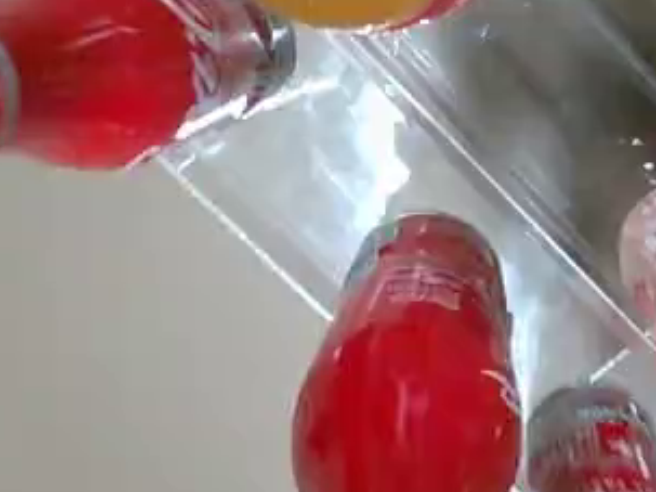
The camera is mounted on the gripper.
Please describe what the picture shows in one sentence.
The picture shows a close view of several bottle-like containers, mostly red, around a clear, shiny plastic structure, with a plain beige surface at the left.
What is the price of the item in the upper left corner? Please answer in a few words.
The photo cannot show that.
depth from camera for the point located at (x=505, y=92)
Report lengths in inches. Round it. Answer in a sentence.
From the viewpoint of this photo, the point located at (x=505, y=92) is 18 inches away.
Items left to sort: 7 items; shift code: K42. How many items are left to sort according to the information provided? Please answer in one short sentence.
There are 7 items left to sort.
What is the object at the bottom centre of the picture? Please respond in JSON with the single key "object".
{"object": "red bottle"}
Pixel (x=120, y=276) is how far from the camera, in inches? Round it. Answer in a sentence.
The camera is separated from pixel (x=120, y=276) by 21 inches.
